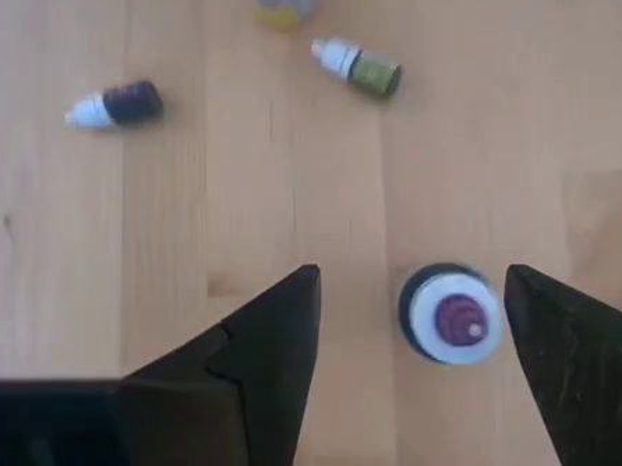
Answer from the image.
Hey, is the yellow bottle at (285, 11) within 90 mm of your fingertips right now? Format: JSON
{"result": false}

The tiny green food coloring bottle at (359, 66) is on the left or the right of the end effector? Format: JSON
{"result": "left"}

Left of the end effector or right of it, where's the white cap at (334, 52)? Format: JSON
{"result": "left"}

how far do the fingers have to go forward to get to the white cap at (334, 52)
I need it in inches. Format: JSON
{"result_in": 6.1}

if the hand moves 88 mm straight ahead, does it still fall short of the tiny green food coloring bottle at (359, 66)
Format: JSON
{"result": true}

